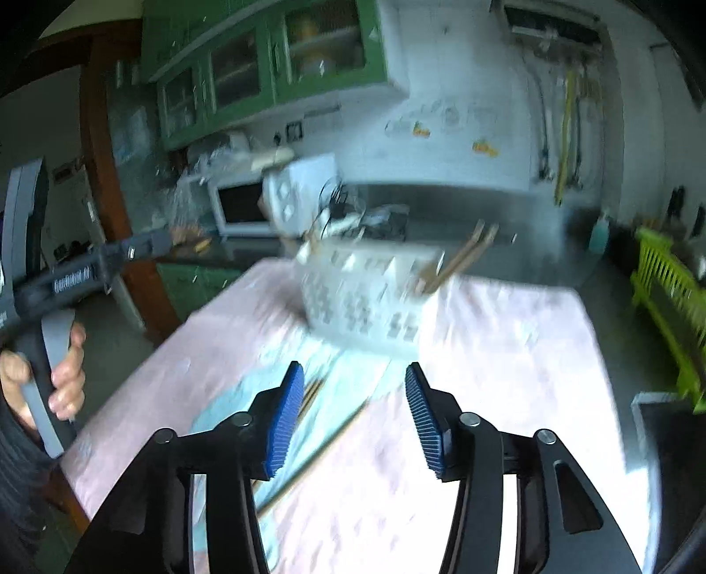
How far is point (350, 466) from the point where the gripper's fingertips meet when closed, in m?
0.189

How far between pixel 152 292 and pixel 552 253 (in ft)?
5.490

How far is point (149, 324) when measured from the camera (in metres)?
1.181

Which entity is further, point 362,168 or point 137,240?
point 362,168

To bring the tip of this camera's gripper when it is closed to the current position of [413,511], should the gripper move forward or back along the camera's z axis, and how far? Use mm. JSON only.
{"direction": "forward", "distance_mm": 72}

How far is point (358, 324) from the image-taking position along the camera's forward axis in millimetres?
371

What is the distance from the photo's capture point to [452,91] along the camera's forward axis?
0.712 meters

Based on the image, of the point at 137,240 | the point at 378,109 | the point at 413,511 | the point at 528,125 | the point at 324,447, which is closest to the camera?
the point at 137,240

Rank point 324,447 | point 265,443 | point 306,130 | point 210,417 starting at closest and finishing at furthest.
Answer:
point 265,443 < point 324,447 < point 210,417 < point 306,130

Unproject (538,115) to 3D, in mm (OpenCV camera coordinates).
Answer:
(665, -657, 621)

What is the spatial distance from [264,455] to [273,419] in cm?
1.5

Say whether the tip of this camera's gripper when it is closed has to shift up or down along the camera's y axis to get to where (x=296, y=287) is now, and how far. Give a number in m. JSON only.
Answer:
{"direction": "up", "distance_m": 0.065}

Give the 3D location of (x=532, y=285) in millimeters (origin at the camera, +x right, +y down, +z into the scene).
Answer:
(414, -34, 523)

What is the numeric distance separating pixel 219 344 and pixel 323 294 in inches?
8.91

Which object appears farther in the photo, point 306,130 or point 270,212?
point 306,130

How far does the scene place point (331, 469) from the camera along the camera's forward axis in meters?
0.253

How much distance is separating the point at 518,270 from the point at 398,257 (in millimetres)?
422

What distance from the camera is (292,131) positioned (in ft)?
3.344

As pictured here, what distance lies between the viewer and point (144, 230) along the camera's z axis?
3.533 ft

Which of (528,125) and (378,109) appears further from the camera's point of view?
(378,109)

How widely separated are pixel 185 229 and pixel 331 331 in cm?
104.3

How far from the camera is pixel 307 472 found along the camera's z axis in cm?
25.0

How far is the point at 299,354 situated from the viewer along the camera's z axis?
0.408m

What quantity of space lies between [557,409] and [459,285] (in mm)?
317

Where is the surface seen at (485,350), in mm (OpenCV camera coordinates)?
(199, 75, 367)

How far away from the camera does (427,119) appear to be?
816 mm

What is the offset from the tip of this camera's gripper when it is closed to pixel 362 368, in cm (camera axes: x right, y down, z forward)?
(1.4, 5.9, 24.3)
